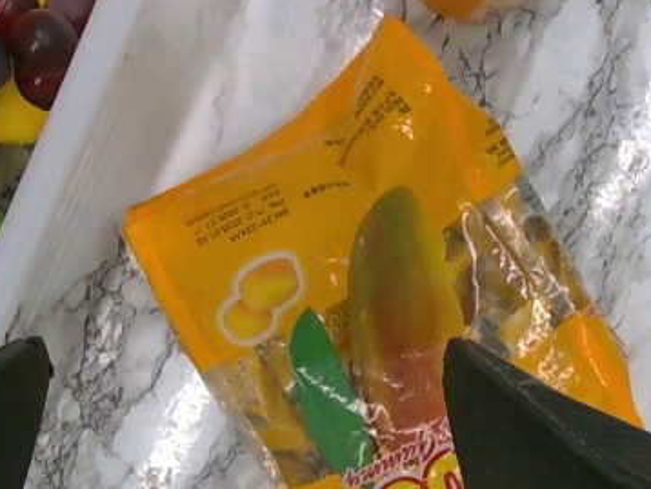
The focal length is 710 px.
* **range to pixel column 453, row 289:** 246 mm.
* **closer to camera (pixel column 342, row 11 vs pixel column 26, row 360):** Pixel column 26, row 360.
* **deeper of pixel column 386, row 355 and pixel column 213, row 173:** Pixel column 213, row 173.
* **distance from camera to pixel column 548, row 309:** 250 mm.
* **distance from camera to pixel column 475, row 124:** 252 mm.
